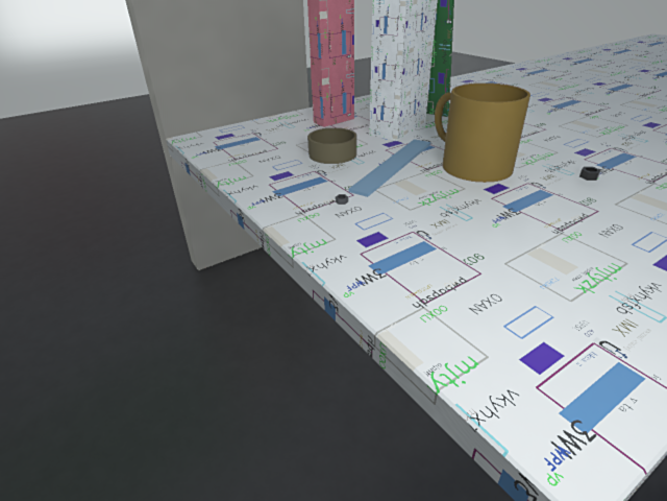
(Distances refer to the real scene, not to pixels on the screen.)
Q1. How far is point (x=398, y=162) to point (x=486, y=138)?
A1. 11.7 centimetres

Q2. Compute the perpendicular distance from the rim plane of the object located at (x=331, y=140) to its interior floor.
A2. 2.2 centimetres

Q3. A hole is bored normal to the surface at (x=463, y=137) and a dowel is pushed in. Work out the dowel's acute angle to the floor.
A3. 0°

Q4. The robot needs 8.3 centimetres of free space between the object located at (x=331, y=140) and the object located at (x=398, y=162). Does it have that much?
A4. No

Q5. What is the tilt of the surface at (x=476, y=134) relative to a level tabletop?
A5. 90°

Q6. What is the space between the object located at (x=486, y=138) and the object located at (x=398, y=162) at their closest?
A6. 2.7 centimetres

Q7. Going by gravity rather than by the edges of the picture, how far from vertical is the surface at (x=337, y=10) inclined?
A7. 0°

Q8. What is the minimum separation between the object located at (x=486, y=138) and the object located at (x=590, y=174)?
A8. 7.6 centimetres

